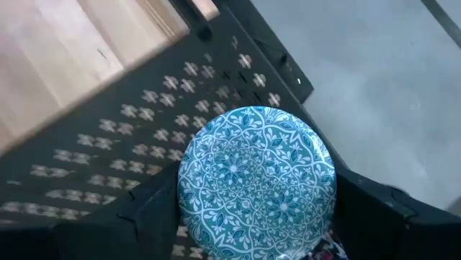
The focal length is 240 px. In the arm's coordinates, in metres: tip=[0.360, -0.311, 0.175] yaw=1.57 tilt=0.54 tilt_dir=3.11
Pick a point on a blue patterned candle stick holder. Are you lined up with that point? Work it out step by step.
Blue patterned candle stick holder: pixel (256, 180)
Going straight down, the gripper lands at: (256, 170)
Offset right in the picture ≈ -0.003 m
Offset up in the picture ≈ -0.004 m
Picture right, in the arm's axes = (cos(yaw), sin(yaw)) = (cos(1.57), sin(1.57)) = (0.001, 1.000)
Picture up, in the arm's axes = (-sin(yaw), cos(yaw)) = (-1.000, 0.001)
Move = offset right × picture right + offset up × picture up = -0.003 × (0.001, 1.000) + (-0.004) × (-1.000, 0.001) = (0.004, -0.003) m
Goal = tip + move = (0.360, -0.311) + (0.004, -0.003) = (0.364, -0.314) m
Length of the move = √(0.004² + (-0.003)²) = 0.005 m
Lined up (within 0.02 m)? 0.005 < 0.02, so yes
